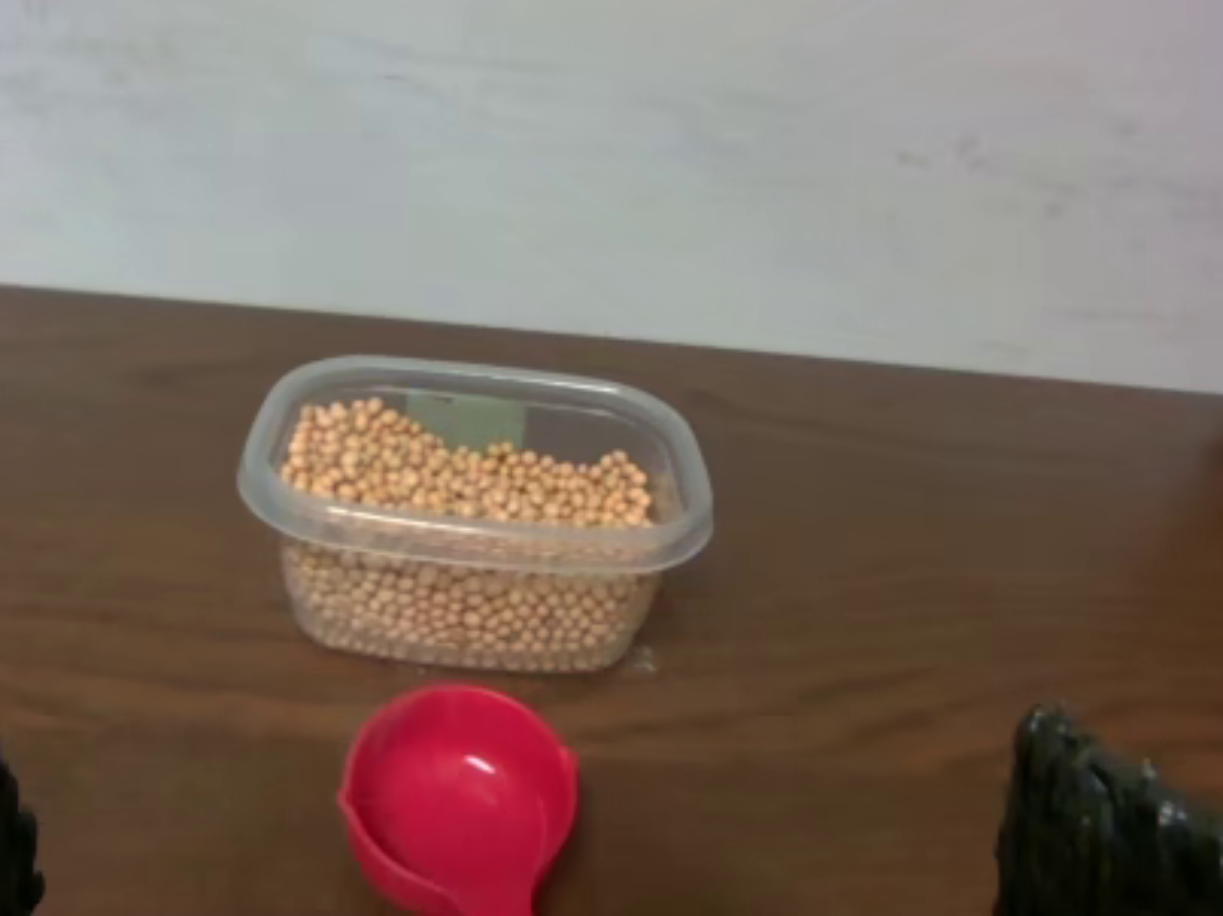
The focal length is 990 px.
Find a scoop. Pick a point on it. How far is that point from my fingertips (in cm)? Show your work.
Where the fingertips would meet: pixel (495, 841), depth ≈ 9.5 cm
Scoop: pixel (456, 799), depth ≈ 28.7 cm
Ahead = object depth - fingertip depth = 28.7 - 9.5 = 19.2 cm
Right of the fingertips ≈ -1.2 cm
Down from the fingertips ≈ 5.8 cm
Total distance = √(ahead² + right² + down²) = √(19.2² + (-1.2)² + 5.8²) = 20.1 cm
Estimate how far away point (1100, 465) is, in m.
0.549
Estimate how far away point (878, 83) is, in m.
0.562
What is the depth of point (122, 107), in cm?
54.6
